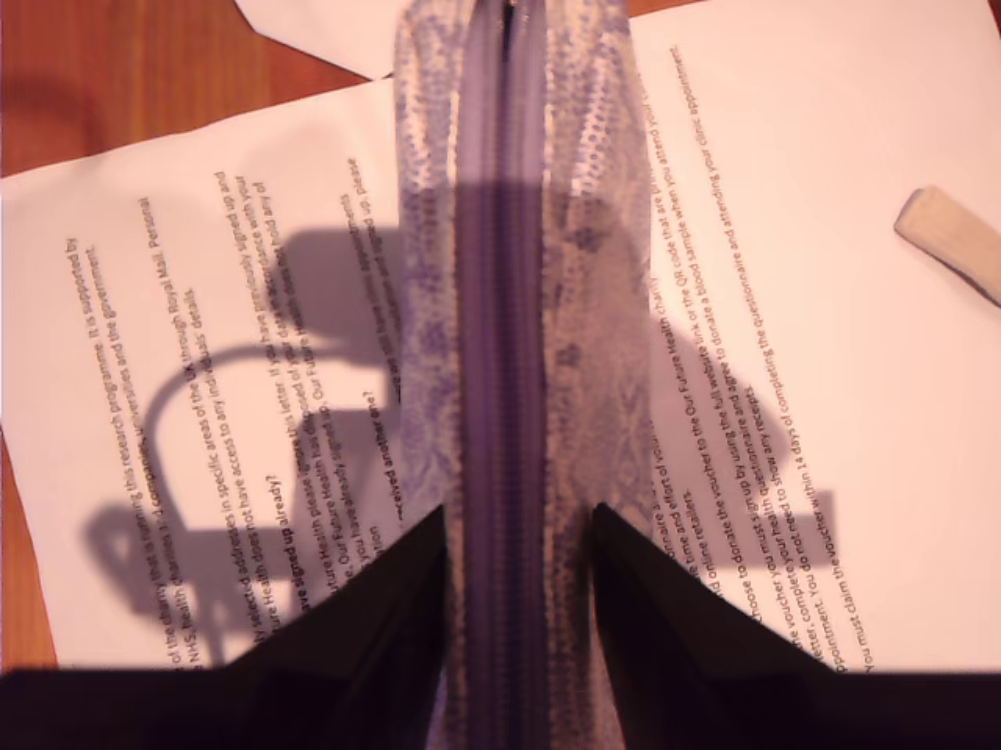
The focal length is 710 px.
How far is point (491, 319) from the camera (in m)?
0.105
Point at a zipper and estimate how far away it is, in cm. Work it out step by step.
Location: (498, 202)
Edges: (462, 375), (544, 374)
Size in pixels = √((544 − 462)² + (375 − 374)²) = 82 px
Physical size ≈ 1.2 cm
Distance = focal length × physical size ÷ size in pixels = 710 × 1.2 ÷ 82 = 10.4 cm
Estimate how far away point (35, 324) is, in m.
0.191
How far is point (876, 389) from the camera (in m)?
0.199
